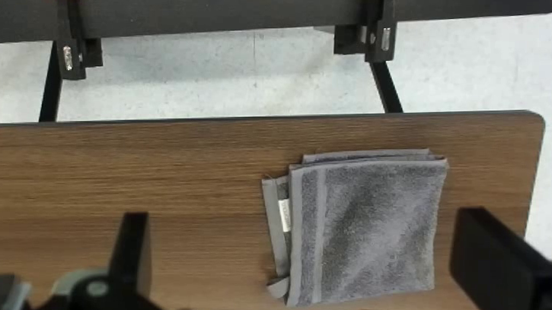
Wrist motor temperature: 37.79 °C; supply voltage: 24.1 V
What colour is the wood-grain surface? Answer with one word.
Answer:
Brown
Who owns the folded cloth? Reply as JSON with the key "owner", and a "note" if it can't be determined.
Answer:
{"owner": null, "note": "The photo does not show who owns the cloth."}
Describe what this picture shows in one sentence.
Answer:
A folded grey towel lies on a brown wood-grain surface, with dark gripper parts at the lower edges and a pale floor behind.
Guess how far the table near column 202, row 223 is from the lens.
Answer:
62.4 centimeters.
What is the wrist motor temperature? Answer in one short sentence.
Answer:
The wrist motor temperature is 37.79 °C.
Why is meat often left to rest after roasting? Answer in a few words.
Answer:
To help it keep its juices
